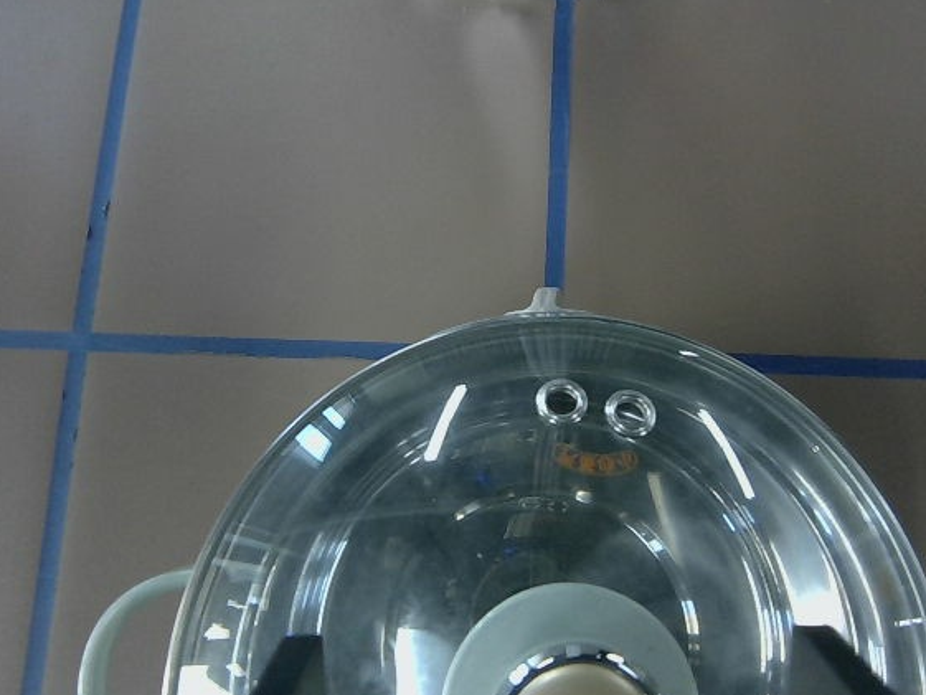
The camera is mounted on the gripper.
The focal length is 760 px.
The lateral and vertical move bringing the gripper in line with the lid seen at (558, 433) is 0.012 meters to the right and 0.021 meters up.
